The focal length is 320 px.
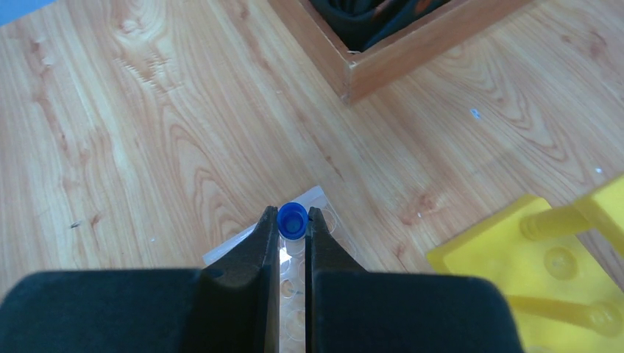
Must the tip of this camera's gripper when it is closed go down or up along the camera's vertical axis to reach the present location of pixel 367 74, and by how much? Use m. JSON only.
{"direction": "up", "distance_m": 0.083}

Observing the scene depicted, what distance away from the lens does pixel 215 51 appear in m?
0.255

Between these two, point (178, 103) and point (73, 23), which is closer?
point (178, 103)

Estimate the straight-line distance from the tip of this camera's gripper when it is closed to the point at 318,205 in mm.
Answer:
62

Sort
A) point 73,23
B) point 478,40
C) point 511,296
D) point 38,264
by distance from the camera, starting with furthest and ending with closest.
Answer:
point 73,23 → point 478,40 → point 38,264 → point 511,296

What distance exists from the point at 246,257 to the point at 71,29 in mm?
307

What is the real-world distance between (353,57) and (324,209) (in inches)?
3.78

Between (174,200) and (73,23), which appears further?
(73,23)

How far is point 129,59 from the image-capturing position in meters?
0.260

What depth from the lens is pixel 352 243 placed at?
0.201 metres

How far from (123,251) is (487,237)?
0.230m

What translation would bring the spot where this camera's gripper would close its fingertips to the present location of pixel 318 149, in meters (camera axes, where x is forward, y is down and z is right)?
(0.073, -0.037, 0.013)

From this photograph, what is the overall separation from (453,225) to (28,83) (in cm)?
34.8

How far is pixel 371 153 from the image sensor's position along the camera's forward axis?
0.218 m

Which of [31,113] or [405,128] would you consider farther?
[31,113]

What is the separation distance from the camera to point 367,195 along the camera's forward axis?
209 millimetres

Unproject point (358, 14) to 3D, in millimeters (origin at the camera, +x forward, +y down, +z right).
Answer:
(185, -94, 29)

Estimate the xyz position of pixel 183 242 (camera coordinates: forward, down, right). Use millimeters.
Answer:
(210, 45, -84)

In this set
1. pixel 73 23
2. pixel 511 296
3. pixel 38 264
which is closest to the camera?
pixel 511 296

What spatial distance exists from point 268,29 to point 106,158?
0.160 metres

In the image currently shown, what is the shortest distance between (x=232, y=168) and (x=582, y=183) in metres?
0.231

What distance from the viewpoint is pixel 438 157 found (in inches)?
8.40

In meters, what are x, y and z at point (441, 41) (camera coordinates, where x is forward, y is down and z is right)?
(0.219, -0.093, 0.092)

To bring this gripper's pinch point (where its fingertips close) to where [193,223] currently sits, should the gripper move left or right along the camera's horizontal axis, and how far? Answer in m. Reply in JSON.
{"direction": "left", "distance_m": 0.072}

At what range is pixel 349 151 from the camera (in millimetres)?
220

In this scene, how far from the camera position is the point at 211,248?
20.7 centimetres

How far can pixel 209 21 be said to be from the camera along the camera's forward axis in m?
0.265
